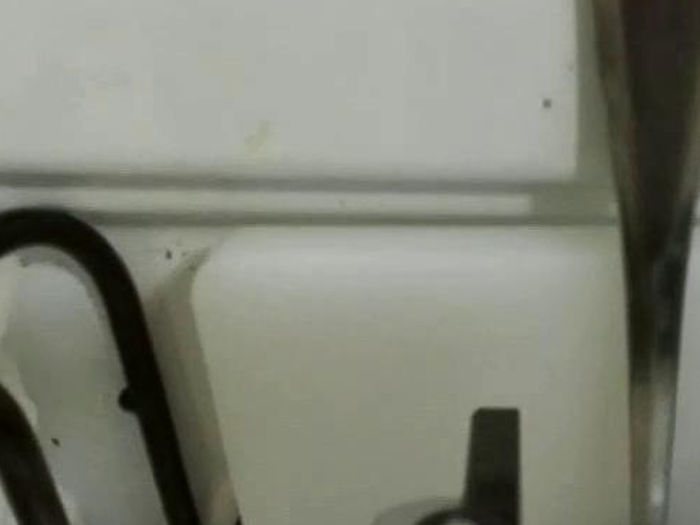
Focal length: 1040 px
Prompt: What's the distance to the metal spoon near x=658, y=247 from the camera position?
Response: 15.9 centimeters

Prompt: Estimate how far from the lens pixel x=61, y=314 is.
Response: 21.6 centimeters

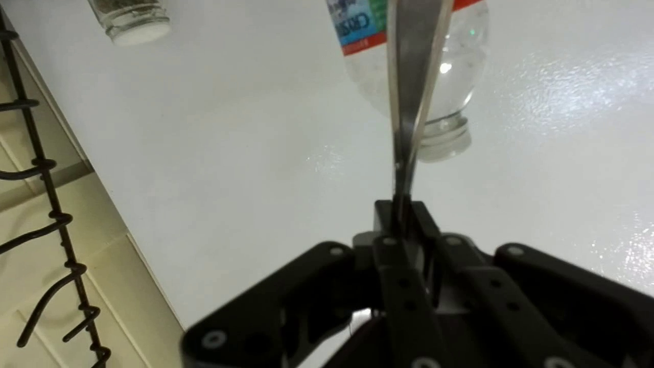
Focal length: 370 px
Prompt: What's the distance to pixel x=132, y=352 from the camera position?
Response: 51.0 centimeters

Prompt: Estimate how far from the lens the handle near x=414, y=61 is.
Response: 12.8 centimeters

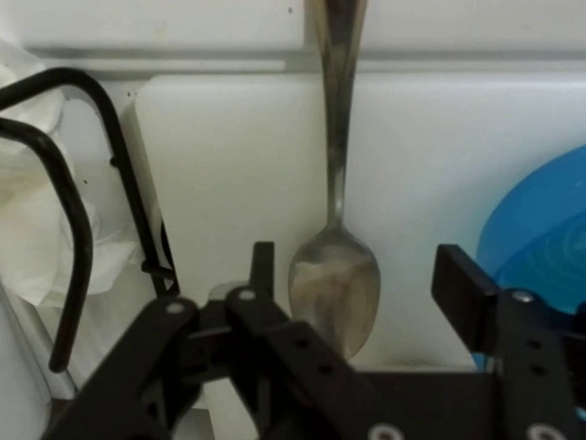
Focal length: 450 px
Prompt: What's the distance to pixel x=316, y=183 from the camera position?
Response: 18.6 centimeters

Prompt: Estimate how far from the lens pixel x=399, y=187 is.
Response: 18.3 centimeters

